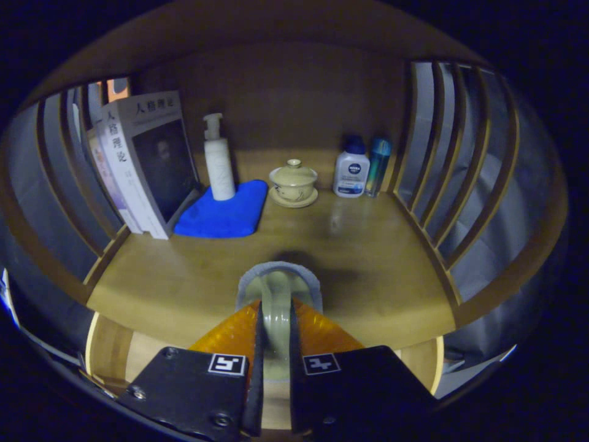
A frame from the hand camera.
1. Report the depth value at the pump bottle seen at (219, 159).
12.1 in, roughly.
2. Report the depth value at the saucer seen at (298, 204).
13.4 in, roughly.
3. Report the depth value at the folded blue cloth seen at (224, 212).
12.0 in, roughly.
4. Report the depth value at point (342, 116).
11.6 in, roughly.
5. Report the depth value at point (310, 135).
12.8 in, roughly.
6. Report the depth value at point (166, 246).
10.4 in, roughly.
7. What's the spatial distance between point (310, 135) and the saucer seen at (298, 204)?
Roughly 5.8 in in a straight line.
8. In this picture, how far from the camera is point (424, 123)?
Point (424, 123) sits about 9.2 in away.
